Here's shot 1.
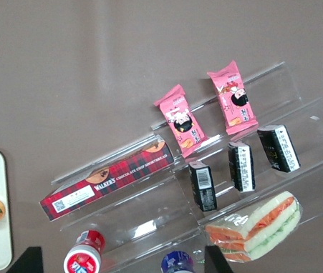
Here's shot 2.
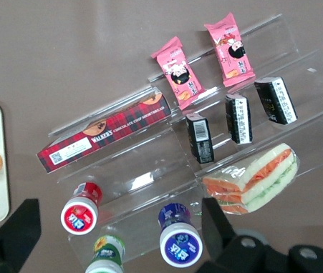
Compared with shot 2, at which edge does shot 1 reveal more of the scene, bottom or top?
top
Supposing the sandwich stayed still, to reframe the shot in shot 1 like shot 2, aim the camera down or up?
down
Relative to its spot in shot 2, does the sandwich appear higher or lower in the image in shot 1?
lower
